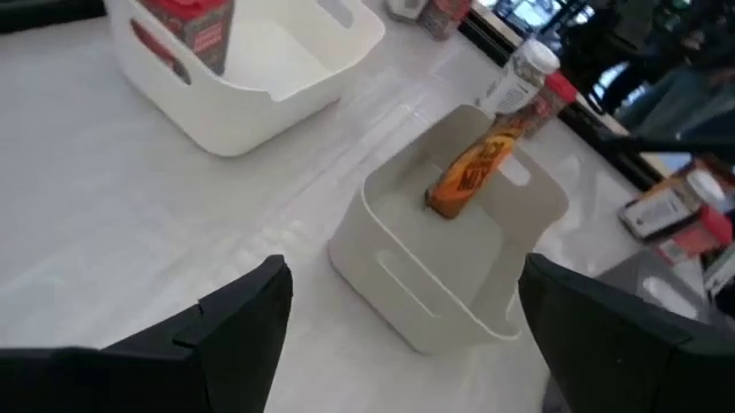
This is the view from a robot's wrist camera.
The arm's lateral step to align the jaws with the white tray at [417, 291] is 19 mm right.
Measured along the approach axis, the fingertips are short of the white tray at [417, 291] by 107 mm.
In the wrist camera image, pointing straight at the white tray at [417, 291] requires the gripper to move down.
